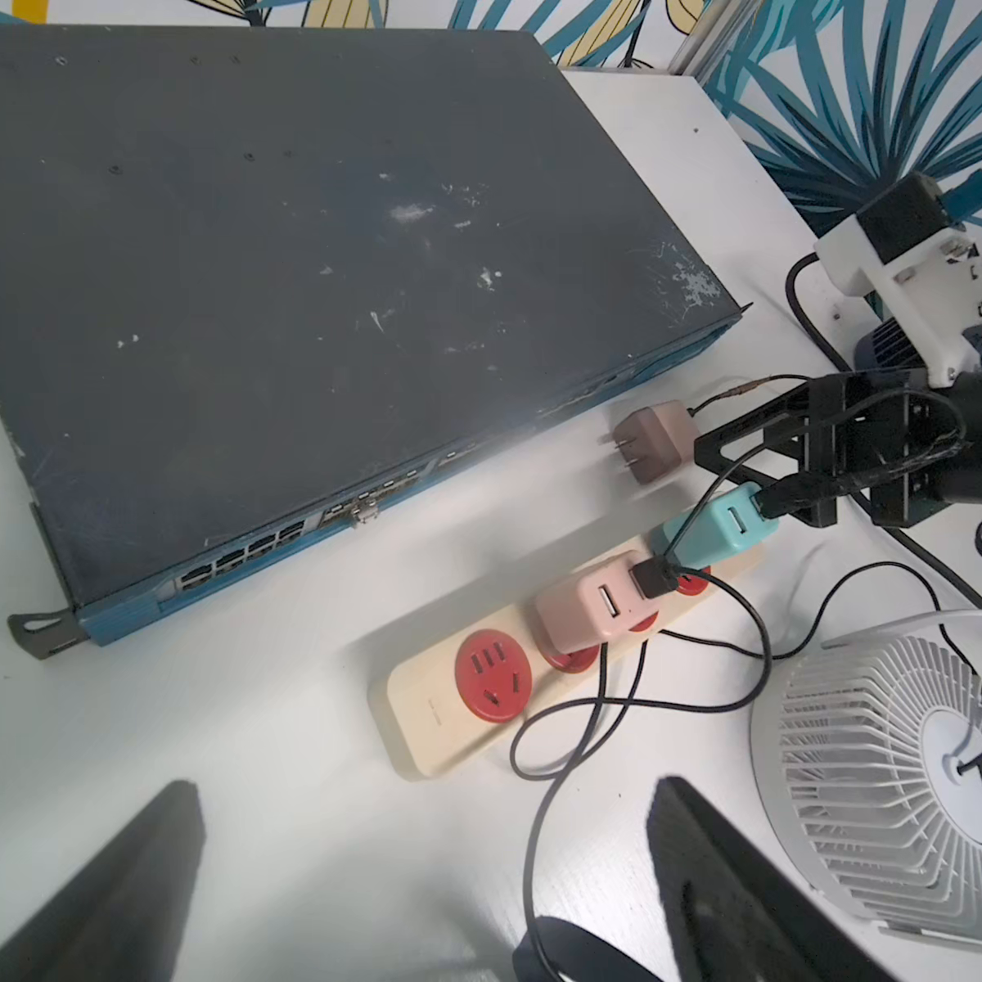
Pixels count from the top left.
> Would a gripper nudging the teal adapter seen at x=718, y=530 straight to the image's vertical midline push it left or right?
Left.
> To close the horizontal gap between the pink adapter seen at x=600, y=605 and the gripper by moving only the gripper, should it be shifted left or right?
Right.
